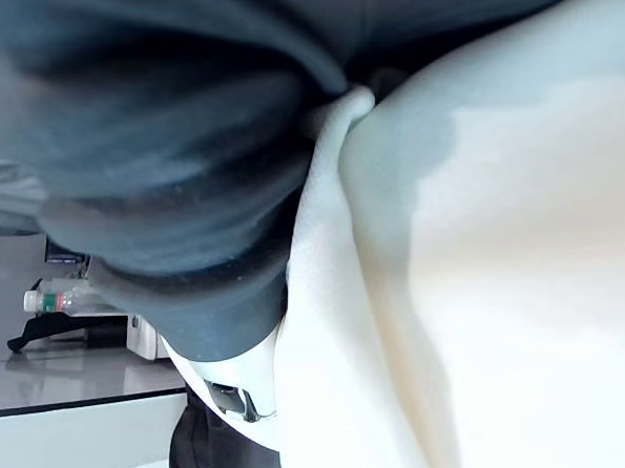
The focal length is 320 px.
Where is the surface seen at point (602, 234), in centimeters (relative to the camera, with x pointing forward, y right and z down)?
(7.8, 7.2, 0.0)

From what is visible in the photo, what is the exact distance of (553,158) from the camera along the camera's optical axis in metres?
0.07

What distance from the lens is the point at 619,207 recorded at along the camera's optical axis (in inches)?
3.12

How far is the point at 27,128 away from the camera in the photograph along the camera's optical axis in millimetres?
63

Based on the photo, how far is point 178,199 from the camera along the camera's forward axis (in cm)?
6.6

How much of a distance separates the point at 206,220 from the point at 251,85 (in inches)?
1.22

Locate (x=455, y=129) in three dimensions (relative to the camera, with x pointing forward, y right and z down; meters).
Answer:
(0.071, 0.032, -0.023)

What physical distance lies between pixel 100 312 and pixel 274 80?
700 mm

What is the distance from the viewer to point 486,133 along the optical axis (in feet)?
0.23

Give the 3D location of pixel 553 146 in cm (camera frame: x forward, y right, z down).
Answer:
(7.2, 5.5, -2.0)

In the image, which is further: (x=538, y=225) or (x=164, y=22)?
(x=538, y=225)

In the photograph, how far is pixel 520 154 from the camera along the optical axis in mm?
71

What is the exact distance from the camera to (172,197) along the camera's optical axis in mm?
66

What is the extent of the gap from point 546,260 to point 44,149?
0.380ft

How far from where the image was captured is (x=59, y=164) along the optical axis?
0.222ft

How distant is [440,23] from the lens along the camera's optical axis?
68mm

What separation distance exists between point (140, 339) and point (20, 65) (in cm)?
66.5

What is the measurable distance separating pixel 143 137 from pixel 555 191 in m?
0.09

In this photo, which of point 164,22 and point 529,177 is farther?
point 529,177

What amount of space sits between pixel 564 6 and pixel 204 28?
3.01 inches
